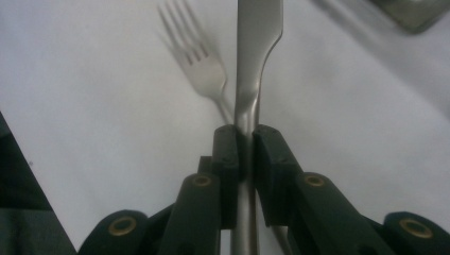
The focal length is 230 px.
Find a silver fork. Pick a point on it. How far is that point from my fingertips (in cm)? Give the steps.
Where the fingertips would meet: at (242, 141), depth ~ 11.2 cm
Silver fork: at (195, 55), depth ~ 15.8 cm
Forward = object depth - fingertip depth = 15.8 - 11.2 = 4.6 cm
Right of the fingertips ~ -2.9 cm
Down from the fingertips ~ -5.6 cm
Straight-line distance = sqrt(forward**2 + right**2 + down**2) = sqrt(4.6**2 + (-2.9)**2 + (-5.6)**2) = 7.8 cm
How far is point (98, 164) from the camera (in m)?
0.15
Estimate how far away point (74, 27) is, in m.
0.17
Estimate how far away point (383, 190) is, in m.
0.13
